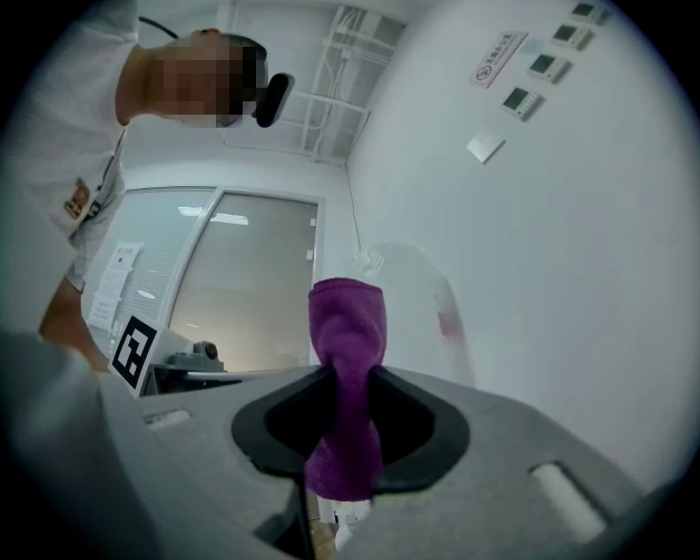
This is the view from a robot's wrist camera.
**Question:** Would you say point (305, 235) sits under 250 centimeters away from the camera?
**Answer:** yes

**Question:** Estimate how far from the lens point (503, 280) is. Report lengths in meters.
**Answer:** 0.284 meters

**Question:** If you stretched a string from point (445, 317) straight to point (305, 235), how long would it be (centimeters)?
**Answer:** 121.1 centimeters

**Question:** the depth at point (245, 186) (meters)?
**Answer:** 1.333 meters

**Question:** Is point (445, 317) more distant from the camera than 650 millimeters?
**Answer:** no

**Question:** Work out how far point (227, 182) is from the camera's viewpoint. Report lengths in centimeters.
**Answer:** 129.6 centimeters

